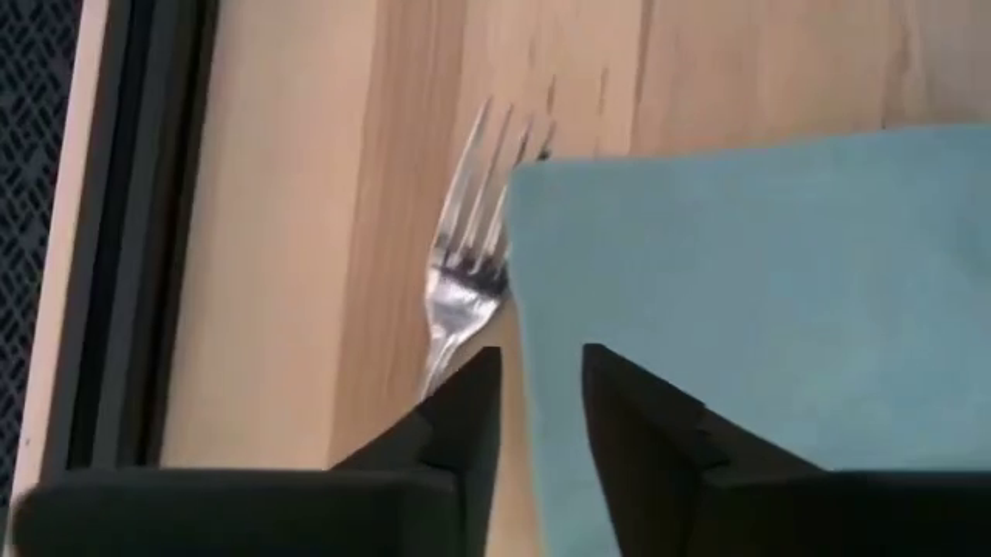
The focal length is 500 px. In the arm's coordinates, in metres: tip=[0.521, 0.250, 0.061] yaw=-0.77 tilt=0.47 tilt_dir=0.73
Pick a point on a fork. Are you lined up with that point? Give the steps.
Fork: pixel (462, 263)
Spot straight below the gripper: (526, 362)
Offset right in the picture ~ -0.019 m
Offset up in the picture ~ 0.031 m
Picture right, in the arm's axes = (cos(yaw), sin(yaw)) = (cos(-0.77), sin(-0.77)) = (0.718, -0.696)
Picture up, in the arm's axes = (-sin(yaw), cos(yaw)) = (0.696, 0.718)
Move = offset right * picture right + offset up * picture up = -0.019 * (0.718, -0.696) + 0.031 * (0.696, 0.718) = (0.008, 0.035) m
Target = tip + move = (0.521, 0.250) + (0.008, 0.035) = (0.529, 0.285) m
Length of the move = sqrt(0.008**2 + 0.035**2) = 0.036 m
Lined up (within 0.02 m)? 0.036 >= 0.02, so no
